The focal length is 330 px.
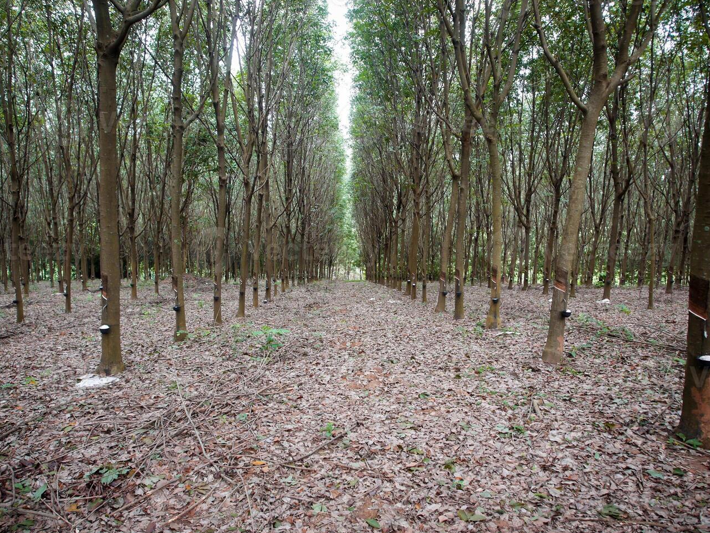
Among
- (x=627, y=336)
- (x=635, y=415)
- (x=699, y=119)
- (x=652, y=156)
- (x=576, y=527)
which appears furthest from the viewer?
(x=652, y=156)

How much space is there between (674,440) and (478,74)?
951cm

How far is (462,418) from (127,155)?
25.4 m

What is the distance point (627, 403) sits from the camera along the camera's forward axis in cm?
423

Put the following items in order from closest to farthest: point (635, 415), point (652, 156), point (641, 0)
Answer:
1. point (635, 415)
2. point (641, 0)
3. point (652, 156)

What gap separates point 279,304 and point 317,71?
34.8 feet

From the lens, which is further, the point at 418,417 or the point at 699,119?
the point at 699,119

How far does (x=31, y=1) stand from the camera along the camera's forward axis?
8.90 m

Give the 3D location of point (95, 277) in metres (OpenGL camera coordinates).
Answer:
(-25.17, -1.09, -32.35)

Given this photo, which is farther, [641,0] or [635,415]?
[641,0]

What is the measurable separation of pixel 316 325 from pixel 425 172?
24.6 ft

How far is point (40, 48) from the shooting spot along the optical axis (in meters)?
10.9

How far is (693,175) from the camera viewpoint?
12281mm

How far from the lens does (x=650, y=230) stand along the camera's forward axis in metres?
10.9

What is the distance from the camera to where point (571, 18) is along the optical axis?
891cm

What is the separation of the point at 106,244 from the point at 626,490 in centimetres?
703

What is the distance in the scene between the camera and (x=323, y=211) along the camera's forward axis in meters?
29.3

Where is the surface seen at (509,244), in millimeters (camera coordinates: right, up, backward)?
(14143, 1983, -30776)

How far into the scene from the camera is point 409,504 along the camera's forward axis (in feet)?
9.52

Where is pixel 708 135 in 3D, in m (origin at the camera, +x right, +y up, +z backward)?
(3.36, 1.25, -3.20)

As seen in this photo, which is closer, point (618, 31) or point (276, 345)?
point (276, 345)

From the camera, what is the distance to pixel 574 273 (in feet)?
48.3

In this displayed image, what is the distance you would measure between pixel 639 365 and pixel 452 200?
22.9ft
